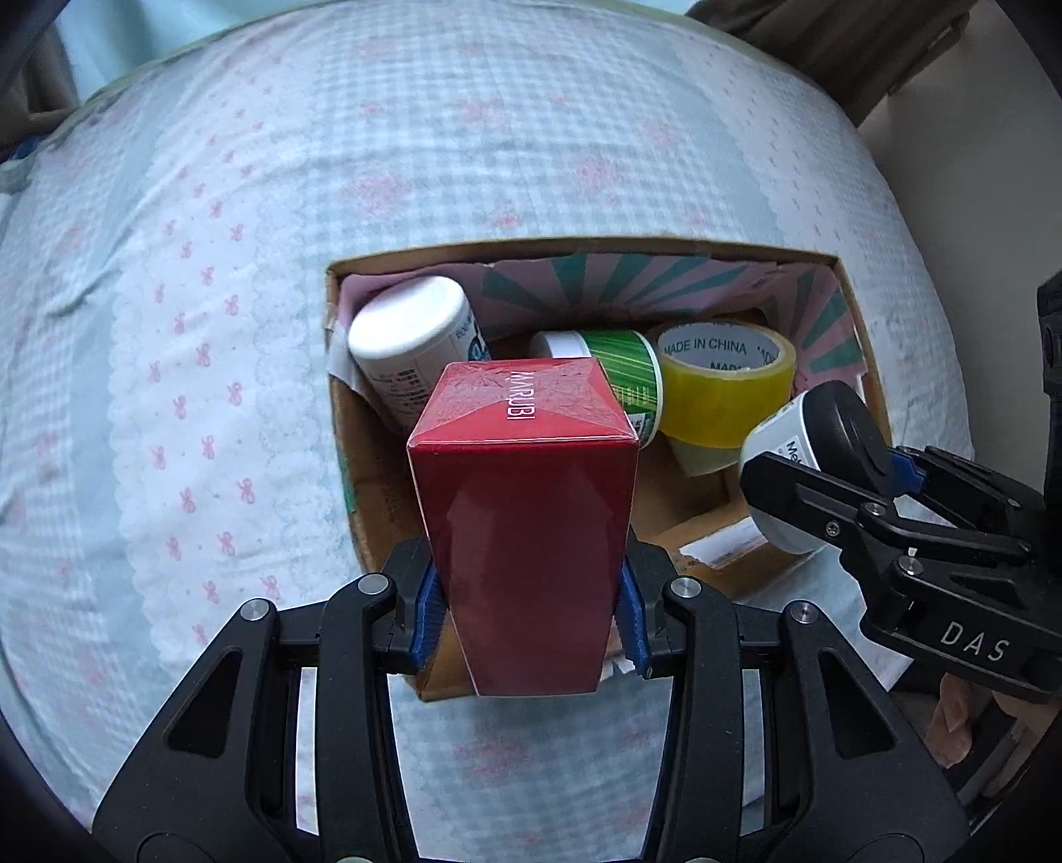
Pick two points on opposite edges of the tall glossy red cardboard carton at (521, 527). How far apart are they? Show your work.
Real size: about 4.1 cm
Opposite edges: (427, 531), (628, 524)
Size in pixels = sqrt((628 - 427)^2 + (531 - 524)^2) = 201 px
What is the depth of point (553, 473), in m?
0.075
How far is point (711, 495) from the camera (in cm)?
26.8
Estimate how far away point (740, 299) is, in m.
0.257
